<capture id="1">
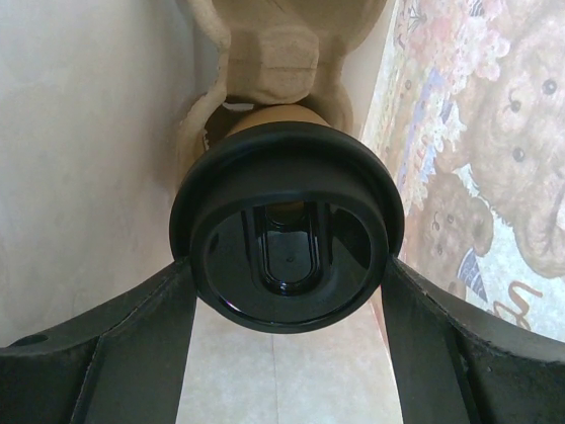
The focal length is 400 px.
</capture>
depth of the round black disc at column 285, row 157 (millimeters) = 131
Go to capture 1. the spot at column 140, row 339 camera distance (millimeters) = 89
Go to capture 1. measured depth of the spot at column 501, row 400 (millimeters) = 60
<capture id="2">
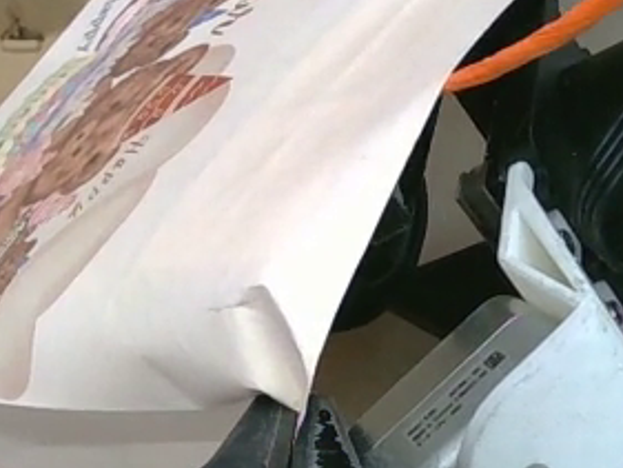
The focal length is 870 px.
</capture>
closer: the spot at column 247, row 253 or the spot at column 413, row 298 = spot at column 247, row 253
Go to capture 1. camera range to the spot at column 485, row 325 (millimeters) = 83
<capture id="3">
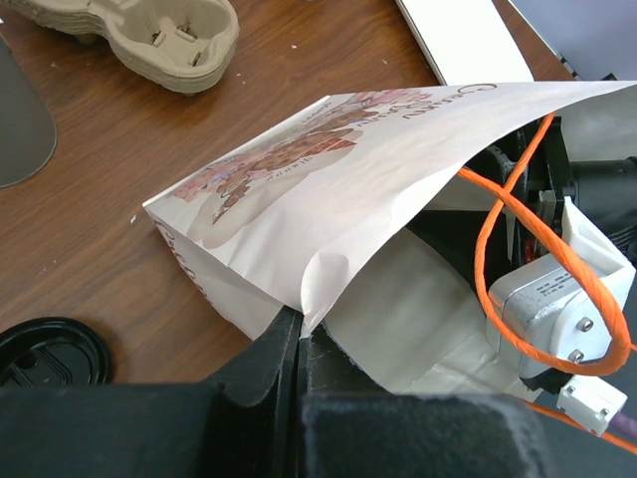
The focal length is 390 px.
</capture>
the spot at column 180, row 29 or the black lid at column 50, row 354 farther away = spot at column 180, row 29
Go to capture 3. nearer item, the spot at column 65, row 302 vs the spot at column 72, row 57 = spot at column 65, row 302
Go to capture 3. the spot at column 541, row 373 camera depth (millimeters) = 162
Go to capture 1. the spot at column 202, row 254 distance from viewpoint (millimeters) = 131
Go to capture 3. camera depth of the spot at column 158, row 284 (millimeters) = 358
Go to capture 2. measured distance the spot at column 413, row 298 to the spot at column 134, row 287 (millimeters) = 150
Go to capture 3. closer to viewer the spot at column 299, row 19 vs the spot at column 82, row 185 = spot at column 82, row 185
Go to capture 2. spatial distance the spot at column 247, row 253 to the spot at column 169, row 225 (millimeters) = 26
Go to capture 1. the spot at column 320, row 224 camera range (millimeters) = 136
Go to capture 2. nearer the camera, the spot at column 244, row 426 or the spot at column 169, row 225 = spot at column 244, row 426
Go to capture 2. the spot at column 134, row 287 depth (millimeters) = 152
